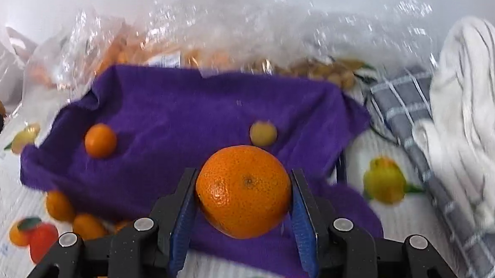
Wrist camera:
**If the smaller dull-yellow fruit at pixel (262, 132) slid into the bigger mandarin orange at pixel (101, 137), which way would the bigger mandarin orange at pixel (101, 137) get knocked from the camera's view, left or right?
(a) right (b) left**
b

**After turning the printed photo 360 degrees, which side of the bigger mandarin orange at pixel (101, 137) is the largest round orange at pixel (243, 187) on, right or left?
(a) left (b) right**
b

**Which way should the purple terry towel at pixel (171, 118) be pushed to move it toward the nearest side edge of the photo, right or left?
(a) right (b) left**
b

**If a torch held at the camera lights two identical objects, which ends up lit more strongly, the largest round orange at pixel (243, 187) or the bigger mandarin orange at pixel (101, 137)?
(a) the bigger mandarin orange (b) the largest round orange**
b

